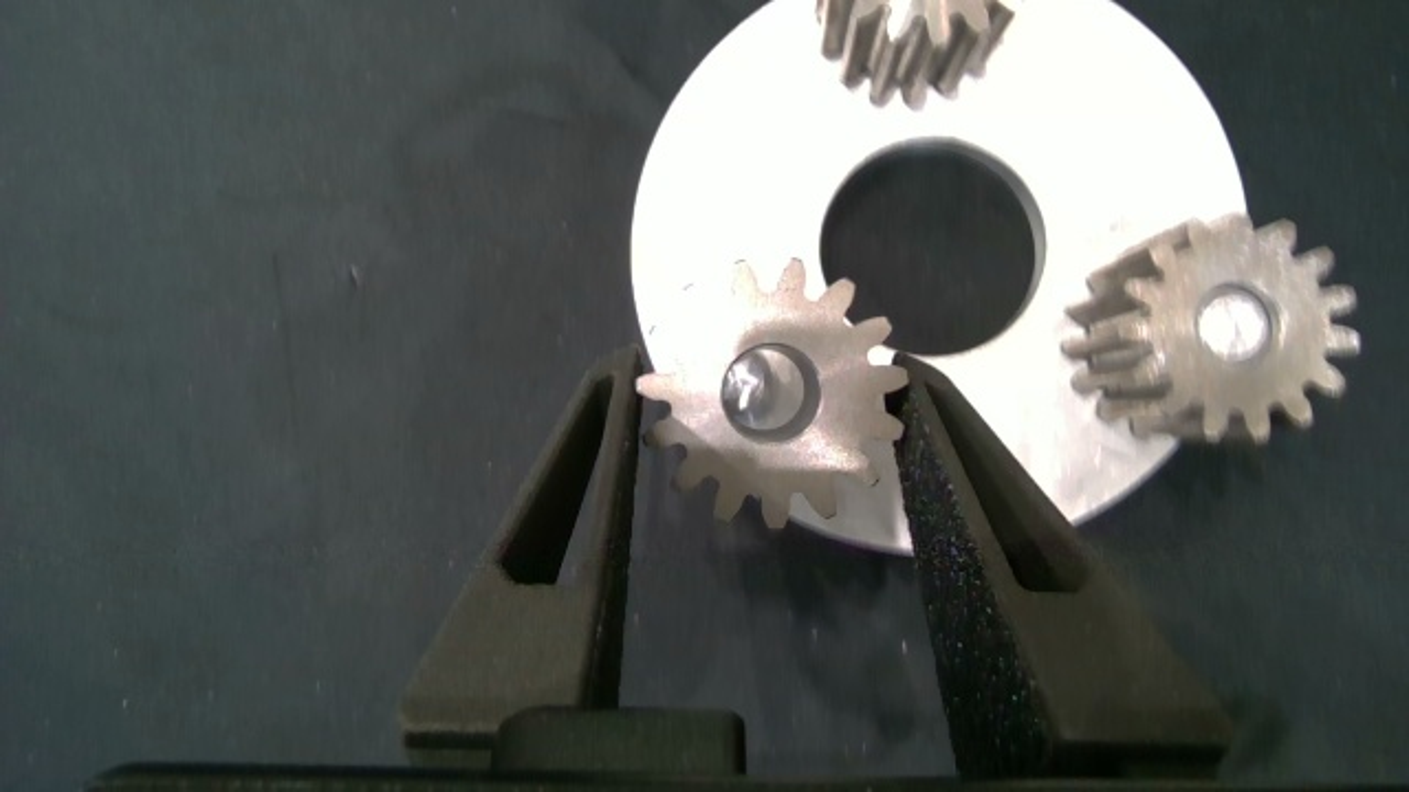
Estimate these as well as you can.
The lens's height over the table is 17 centimeters.
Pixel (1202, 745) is 11 centimeters above the table.
